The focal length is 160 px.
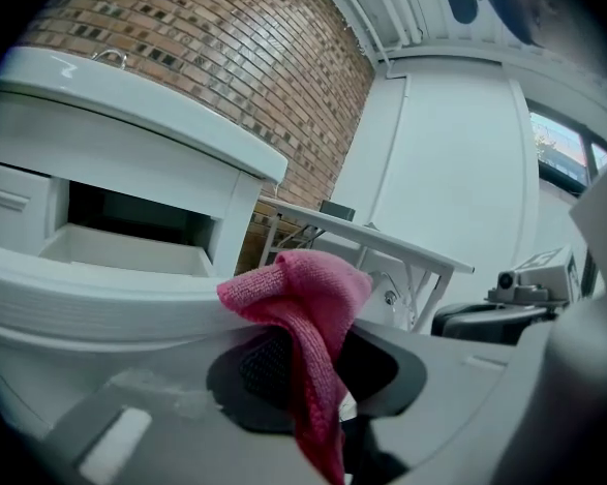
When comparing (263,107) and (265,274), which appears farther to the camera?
(263,107)

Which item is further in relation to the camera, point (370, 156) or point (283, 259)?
point (370, 156)

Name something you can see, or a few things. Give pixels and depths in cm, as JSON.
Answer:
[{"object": "cloth", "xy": [304, 322], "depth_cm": 7.8}]

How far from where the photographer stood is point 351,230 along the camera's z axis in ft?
1.434

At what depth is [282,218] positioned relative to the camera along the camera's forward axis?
90.0 cm

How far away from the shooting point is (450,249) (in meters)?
0.681

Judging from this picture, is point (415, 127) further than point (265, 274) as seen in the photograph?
Yes

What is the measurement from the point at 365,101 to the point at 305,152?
960mm

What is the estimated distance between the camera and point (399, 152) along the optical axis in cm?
89.8

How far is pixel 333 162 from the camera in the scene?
3.561 ft

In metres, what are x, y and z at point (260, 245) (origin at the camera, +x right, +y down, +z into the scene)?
(-0.249, 0.019, 0.879)

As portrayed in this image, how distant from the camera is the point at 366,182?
104.5 cm

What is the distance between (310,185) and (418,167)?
2.420 ft

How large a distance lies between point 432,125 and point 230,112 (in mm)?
1290

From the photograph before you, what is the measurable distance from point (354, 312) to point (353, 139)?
146.0cm

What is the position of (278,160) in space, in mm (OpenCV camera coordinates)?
(-44, -144, 254)

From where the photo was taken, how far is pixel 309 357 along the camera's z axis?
0.071m

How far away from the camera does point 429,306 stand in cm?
36.0
